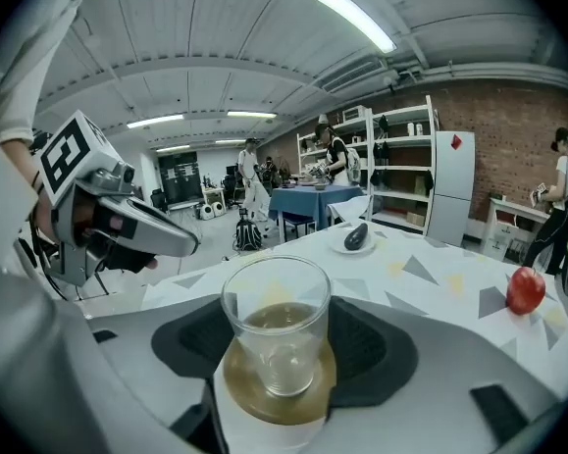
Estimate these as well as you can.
**Question:** How far from the camera would you say the surface at 189,259 is? Round it.
**Answer:** 6 ft

**Question:** Does the small white dish at 340,244 lie beyond 0.5 ft of the camera? Write 1 for yes and 0 for no.
**Answer:** 1

**Question:** From the small white dish at 340,244, how far is the surface at 350,196? Round it.
**Answer:** 4 ft

**Question:** Which is nearer to the camera, would you say: the surface at 350,196 or the surface at 391,219?
**Answer:** the surface at 350,196

